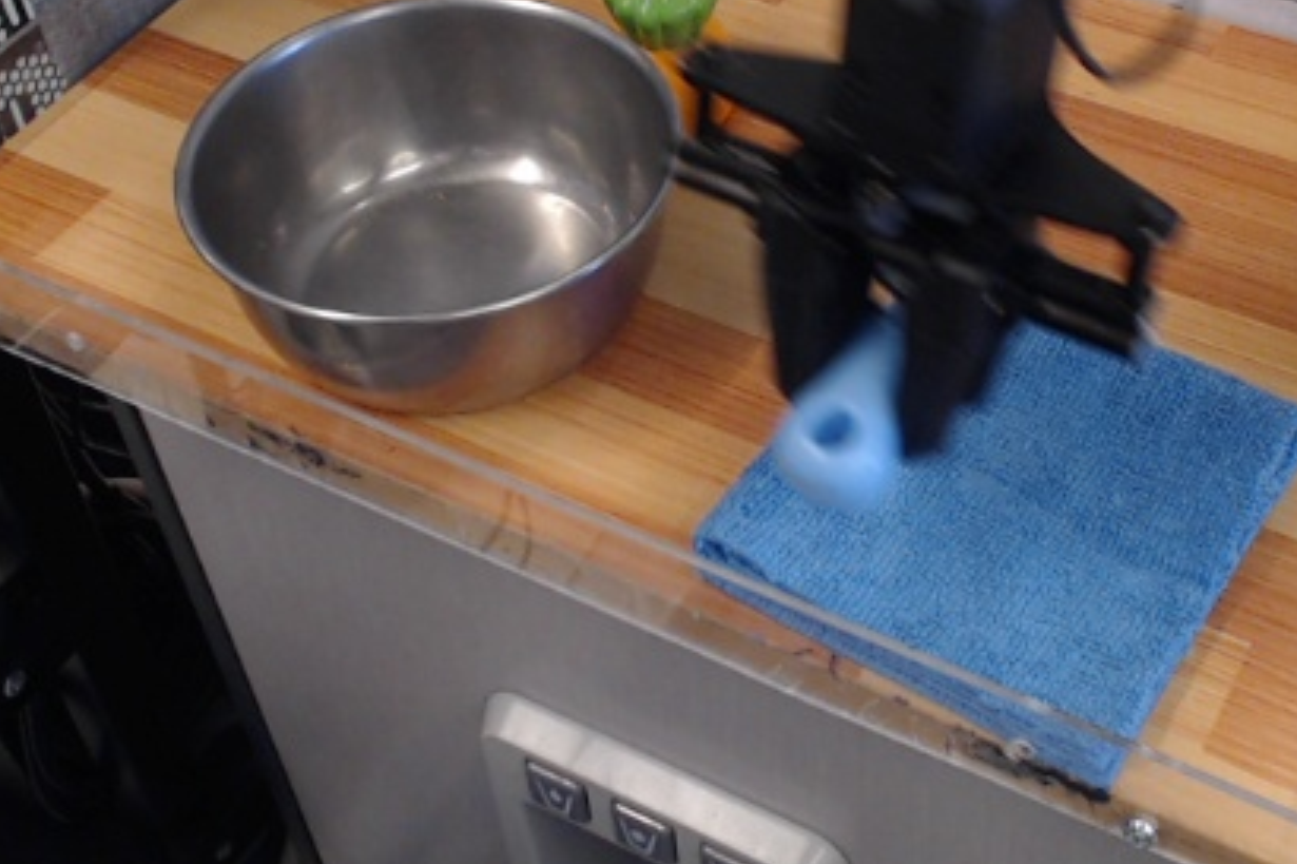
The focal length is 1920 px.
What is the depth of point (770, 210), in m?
0.371
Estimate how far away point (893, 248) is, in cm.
37.3
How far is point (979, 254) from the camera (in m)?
0.357
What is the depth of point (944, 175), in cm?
35.0
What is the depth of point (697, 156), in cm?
38.6
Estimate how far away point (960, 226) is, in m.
0.370
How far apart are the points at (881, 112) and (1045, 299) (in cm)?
4.8
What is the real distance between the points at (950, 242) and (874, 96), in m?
0.034
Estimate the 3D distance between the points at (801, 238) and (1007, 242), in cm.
4.0
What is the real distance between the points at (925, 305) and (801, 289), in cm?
2.7
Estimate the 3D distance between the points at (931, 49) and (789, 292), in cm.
6.5
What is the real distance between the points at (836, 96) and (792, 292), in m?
0.045
